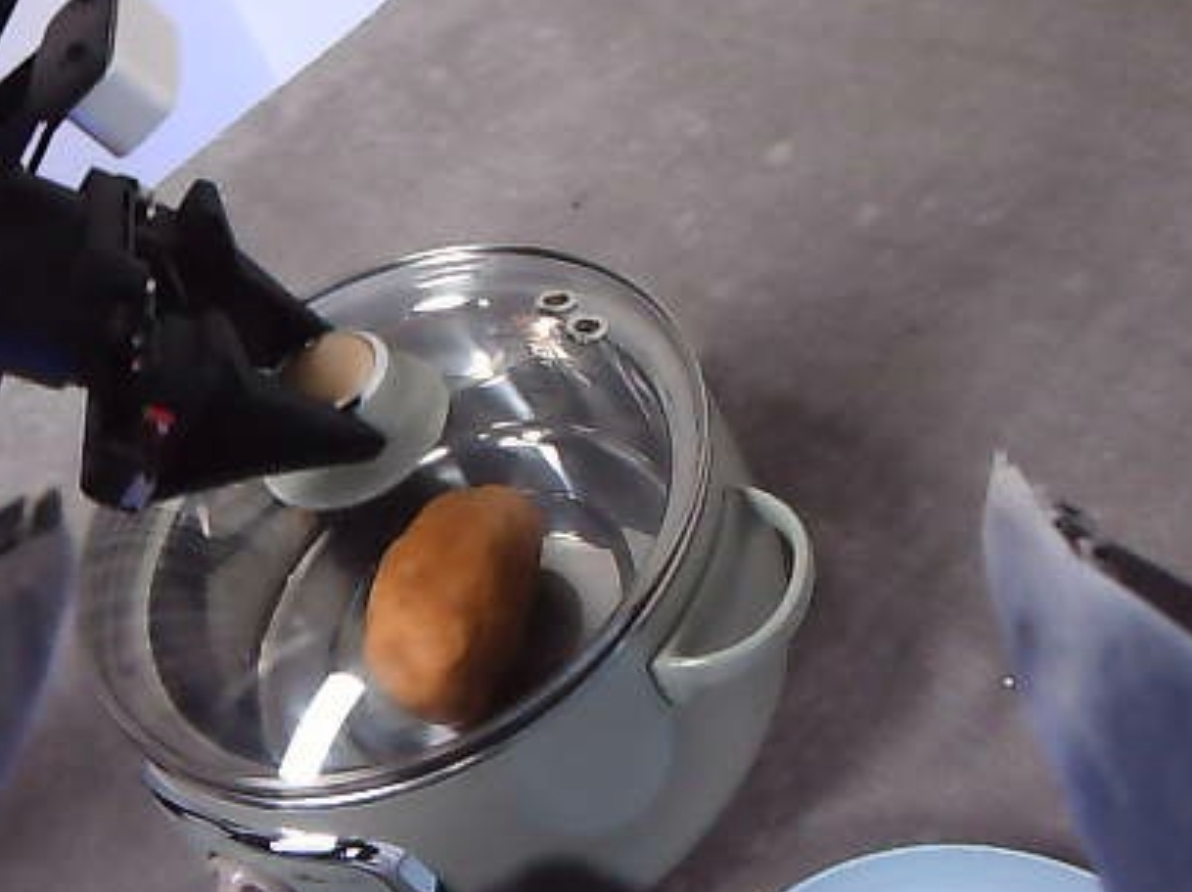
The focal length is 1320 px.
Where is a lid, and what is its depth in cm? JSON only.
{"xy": [227, 594], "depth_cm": 52.1}
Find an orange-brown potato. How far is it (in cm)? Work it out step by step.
Pixel: (453, 588)
Opposite edges: (423, 718), (477, 487)
Size in the image = √((477 − 423)² + (718 − 487)²) = 237 px
Real size ≈ 8.7 cm
Depth = focal length × real size / size in the image = 1320 × 8.7 / 237 = 48.5 cm
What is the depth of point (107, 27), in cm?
37.1
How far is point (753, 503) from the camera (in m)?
0.44
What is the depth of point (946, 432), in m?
0.58
